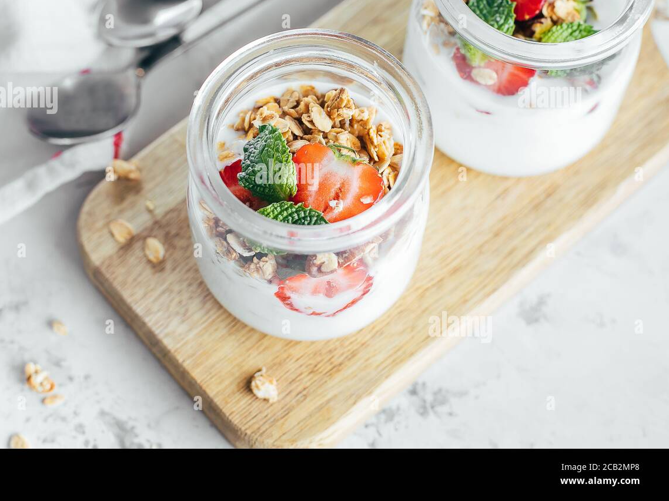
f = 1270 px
Input: To grasp the glass jar near (x=304, y=249), what opening width is needed? Use mm. Digits only.
Output: 74
Input: How wide is the jar mouth near (x=308, y=56), so I know how far to open the claw? Use mm. Digits only.
Output: 75
Input: Measure how far the metal spoon near (x=123, y=84) and the glass jar near (x=304, y=249) are from each other. Use mm. Digits only.
Output: 143
Input: What's your best estimate of how long the strawberry slice near (x=325, y=291) is? Use mm. Digits only.
Output: 28
